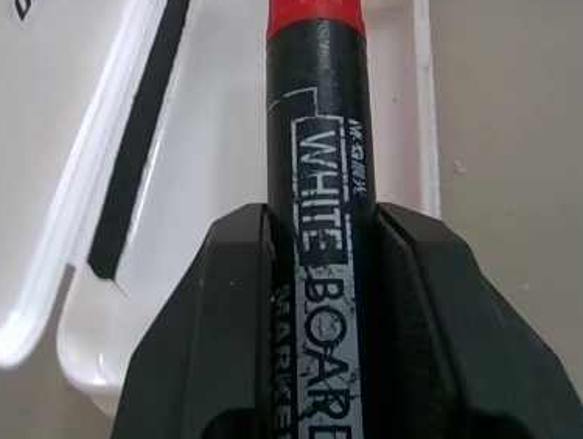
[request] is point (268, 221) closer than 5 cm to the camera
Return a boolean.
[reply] False
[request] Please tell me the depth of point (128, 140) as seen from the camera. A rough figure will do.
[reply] Approx. 19 cm.
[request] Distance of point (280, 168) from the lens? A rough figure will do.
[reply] Approx. 9 cm.
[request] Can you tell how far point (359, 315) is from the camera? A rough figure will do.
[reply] Approx. 8 cm.
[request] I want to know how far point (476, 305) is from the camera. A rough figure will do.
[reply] Approx. 7 cm.
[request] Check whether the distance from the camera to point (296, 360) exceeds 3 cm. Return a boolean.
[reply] True
